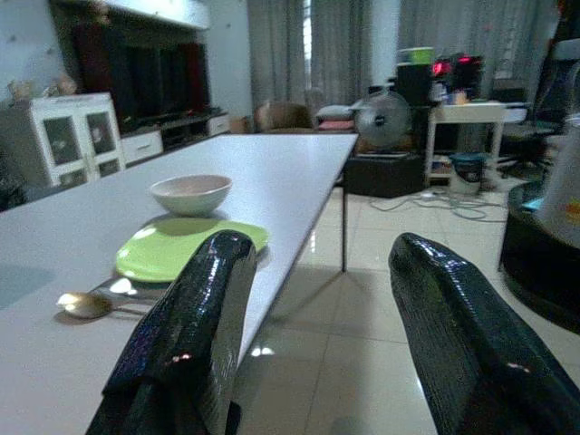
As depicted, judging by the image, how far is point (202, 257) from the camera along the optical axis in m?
0.08

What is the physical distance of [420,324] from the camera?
3.33 inches

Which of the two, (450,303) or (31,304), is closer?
(450,303)

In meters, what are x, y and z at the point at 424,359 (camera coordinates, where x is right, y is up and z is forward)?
(0.030, -0.032, 0.084)

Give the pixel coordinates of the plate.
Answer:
[180,250]

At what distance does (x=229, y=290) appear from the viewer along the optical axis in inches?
2.94

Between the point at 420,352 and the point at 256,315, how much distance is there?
1.029 ft

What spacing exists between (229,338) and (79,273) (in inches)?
19.57

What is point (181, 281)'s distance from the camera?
75 millimetres

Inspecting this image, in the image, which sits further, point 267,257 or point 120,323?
point 267,257

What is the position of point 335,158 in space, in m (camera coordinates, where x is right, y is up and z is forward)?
(0.120, 0.175, 1.076)

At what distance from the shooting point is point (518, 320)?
0.215ft

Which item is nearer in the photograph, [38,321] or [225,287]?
[225,287]

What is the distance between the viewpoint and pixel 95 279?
46.9cm

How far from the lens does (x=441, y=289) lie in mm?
73

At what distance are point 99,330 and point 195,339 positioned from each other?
14.67 inches

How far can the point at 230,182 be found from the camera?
0.67m

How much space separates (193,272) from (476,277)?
0.189ft
